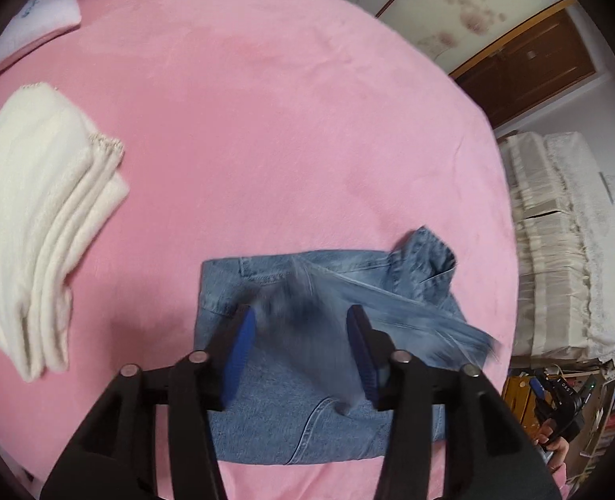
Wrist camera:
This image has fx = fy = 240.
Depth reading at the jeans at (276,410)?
Approx. 0.238 m.
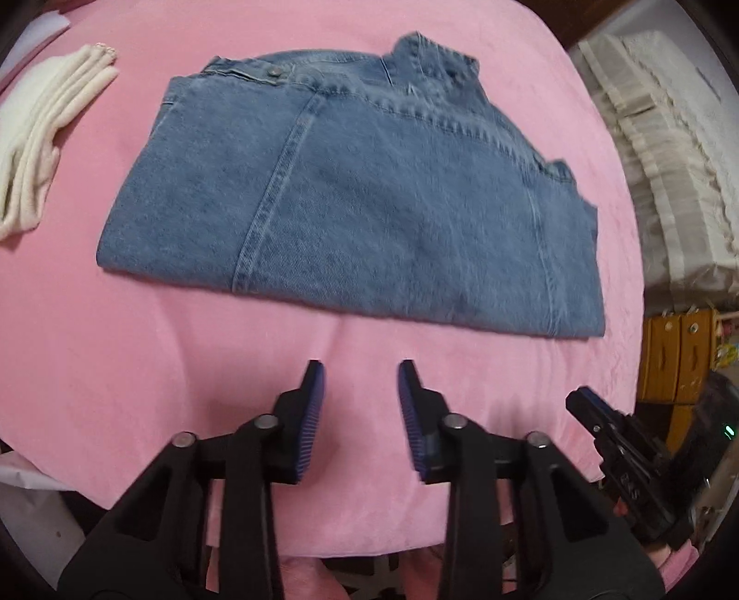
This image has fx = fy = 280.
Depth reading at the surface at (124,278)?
Approx. 0.185 m.
